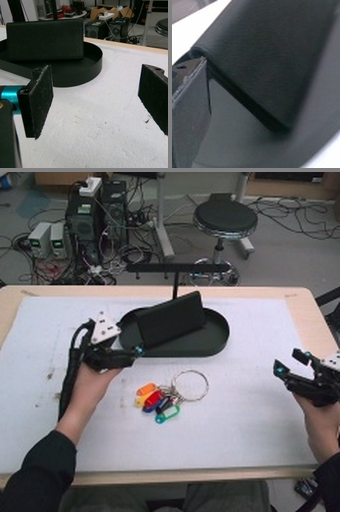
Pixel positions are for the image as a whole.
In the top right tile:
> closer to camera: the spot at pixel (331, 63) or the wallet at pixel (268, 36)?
The wallet at pixel (268, 36).
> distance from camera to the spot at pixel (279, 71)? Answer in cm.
22.6 cm.
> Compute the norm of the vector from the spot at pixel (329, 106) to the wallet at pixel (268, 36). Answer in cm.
7.9 cm.
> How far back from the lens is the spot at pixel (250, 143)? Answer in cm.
22.3 cm.
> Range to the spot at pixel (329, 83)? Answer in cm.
25.2 cm.
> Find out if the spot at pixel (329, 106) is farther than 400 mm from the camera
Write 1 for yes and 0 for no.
0
